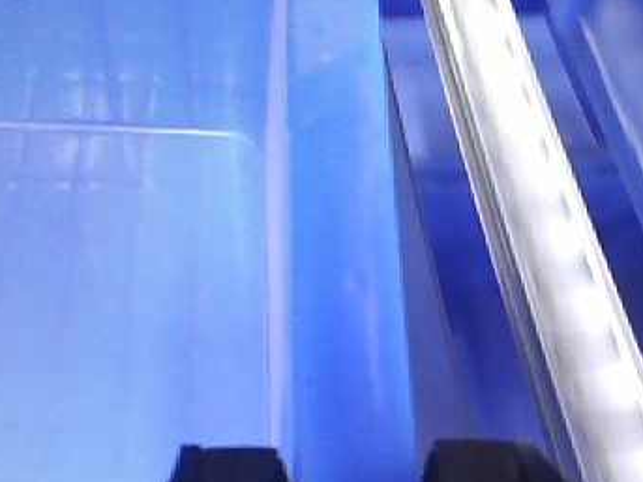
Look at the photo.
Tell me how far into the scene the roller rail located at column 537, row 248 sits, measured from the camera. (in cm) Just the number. 42.0
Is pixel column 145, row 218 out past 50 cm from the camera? no
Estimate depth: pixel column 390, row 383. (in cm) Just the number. 12.1
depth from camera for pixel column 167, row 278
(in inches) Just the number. 11.7
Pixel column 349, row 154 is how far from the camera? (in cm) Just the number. 14.9
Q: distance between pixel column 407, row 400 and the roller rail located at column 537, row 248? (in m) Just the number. 0.314
